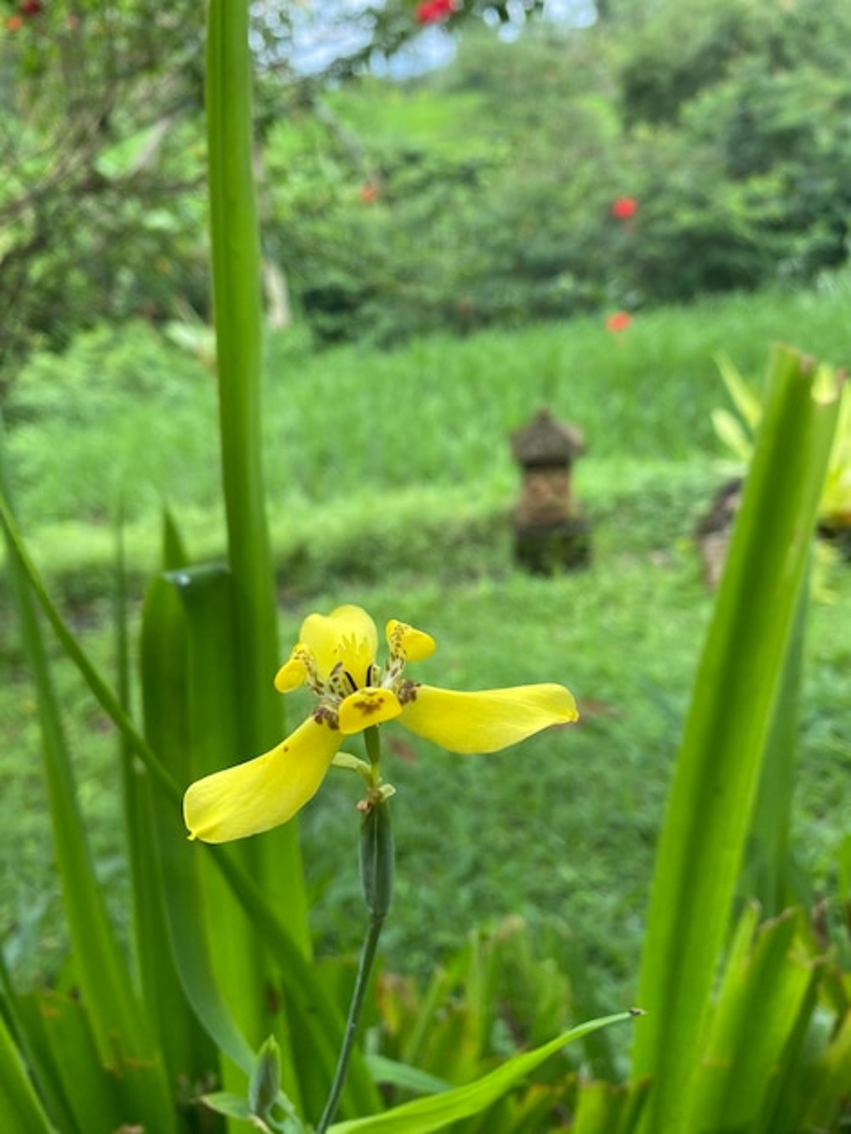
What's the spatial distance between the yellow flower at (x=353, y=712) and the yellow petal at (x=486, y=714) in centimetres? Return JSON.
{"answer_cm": 2.7}
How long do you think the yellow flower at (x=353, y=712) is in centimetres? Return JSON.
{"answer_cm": 7.5}
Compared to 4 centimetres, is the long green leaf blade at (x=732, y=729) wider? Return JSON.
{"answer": false}
